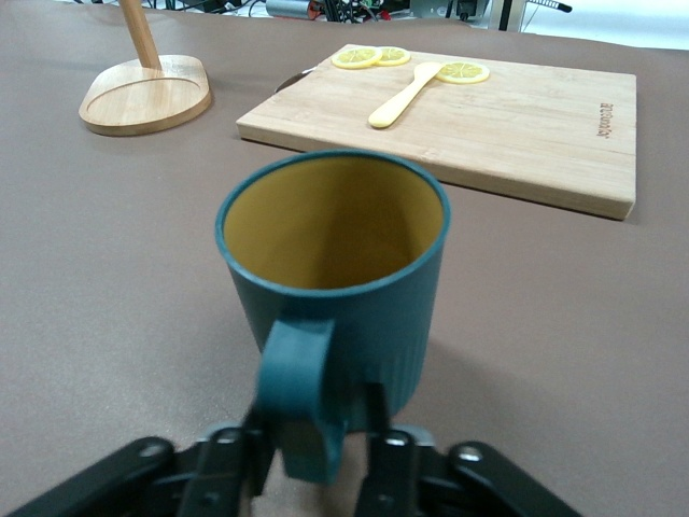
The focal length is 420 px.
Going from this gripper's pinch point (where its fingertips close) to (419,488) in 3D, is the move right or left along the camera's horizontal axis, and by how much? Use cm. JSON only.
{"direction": "right", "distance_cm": 2.8}

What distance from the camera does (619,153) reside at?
315mm

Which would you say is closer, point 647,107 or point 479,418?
point 479,418

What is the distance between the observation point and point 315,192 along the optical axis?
179mm

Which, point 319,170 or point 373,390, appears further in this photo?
point 319,170

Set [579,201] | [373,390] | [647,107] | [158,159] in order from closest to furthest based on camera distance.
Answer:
[373,390], [579,201], [158,159], [647,107]

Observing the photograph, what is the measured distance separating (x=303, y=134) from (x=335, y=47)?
11.54 inches

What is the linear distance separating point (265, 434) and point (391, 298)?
0.06 metres

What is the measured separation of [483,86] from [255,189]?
1.123 ft

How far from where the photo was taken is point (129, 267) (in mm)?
274

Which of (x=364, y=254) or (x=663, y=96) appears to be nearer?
(x=364, y=254)

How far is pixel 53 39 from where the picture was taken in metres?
0.69

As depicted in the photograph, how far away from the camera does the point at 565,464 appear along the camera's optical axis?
173 millimetres

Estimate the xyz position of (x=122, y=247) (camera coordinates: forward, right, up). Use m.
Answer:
(0.290, -0.158, 0.011)

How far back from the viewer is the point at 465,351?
0.705 feet

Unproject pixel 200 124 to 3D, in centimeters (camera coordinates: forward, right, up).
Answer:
(42.7, -15.1, 14.2)

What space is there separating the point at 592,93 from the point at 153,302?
422 mm

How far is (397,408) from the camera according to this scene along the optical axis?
18.4cm

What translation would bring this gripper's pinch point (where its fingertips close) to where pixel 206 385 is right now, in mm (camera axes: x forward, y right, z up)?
(44, -61, 1)

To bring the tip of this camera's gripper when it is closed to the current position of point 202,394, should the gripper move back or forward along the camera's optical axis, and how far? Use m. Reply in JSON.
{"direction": "forward", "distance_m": 0.040}

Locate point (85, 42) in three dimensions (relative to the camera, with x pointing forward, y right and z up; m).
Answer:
(0.670, -0.425, 0.357)

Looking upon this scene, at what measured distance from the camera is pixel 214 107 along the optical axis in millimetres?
457

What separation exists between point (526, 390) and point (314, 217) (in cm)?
12.9

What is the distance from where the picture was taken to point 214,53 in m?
0.60

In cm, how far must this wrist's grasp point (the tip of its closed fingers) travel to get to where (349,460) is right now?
2.9

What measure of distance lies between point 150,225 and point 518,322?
0.26 meters

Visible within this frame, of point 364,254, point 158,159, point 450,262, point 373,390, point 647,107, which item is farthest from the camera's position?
point 647,107
